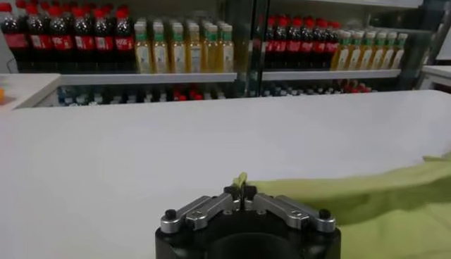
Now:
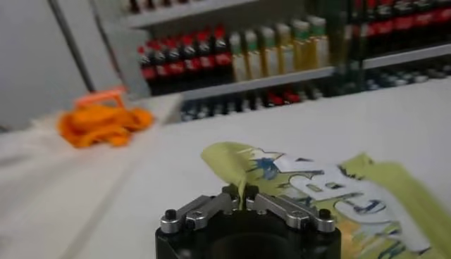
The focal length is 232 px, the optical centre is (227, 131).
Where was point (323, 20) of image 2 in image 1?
[231, 27]
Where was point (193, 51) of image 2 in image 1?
[86, 28]
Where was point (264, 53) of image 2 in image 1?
[171, 47]
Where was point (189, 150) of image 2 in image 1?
[52, 142]
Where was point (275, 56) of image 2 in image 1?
[182, 53]
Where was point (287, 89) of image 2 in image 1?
[193, 88]
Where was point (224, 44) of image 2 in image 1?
[126, 28]
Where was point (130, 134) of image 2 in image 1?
out of view
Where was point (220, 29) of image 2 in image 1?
[124, 11]
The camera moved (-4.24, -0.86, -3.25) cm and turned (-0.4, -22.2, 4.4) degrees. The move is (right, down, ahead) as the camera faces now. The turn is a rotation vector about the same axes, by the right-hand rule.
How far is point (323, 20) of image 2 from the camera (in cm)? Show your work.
Match in image 1: (231, 27)
Lens distortion: small
Corrected for the turn = (231, 27) rotated by (0.4, 22.2, -4.4) degrees = (317, 13)
Disparity in y = 13 - 20 = -7 px, too small to triangulate
Depth ≈ 96.6 cm
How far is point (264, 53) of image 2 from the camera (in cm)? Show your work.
Match in image 1: (171, 47)
Lens distortion: small
Corrected for the turn = (171, 47) rotated by (0.4, 22.2, -4.4) degrees = (256, 48)
Disparity in x = 256 - 264 = -8 px, too small to triangulate
Depth ≈ 102.4 cm
